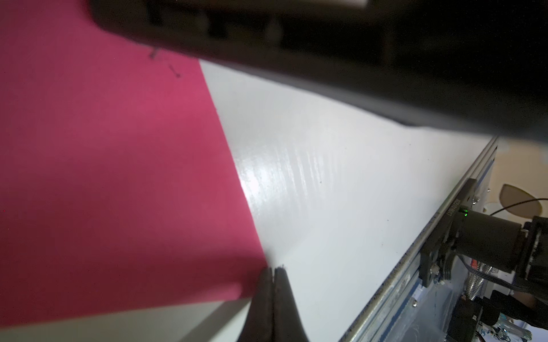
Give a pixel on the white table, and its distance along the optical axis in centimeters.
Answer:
(326,207), 11.6 centimeters

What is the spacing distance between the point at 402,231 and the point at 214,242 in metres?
0.20

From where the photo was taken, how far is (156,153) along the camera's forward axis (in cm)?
6.3

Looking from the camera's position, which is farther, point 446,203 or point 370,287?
point 446,203

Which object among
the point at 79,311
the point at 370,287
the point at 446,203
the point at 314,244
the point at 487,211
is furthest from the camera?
the point at 487,211

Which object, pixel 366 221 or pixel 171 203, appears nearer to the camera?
pixel 171 203

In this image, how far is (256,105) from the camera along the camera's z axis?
0.08m

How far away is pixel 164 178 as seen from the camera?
0.214ft

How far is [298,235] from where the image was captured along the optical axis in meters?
0.11

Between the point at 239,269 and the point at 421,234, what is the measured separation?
253 mm

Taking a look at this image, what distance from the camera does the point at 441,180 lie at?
23.8 cm

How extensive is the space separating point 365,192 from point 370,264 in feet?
0.24

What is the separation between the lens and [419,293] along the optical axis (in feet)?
0.87

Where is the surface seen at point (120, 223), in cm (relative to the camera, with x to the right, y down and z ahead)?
(-4.9, 1.6, 6.1)

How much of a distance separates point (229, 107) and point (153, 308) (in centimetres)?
7.8

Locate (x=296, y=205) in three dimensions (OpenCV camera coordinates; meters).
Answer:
(0.013, 0.018, 0.102)

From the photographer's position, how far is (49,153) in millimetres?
51

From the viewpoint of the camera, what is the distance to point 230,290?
90 millimetres
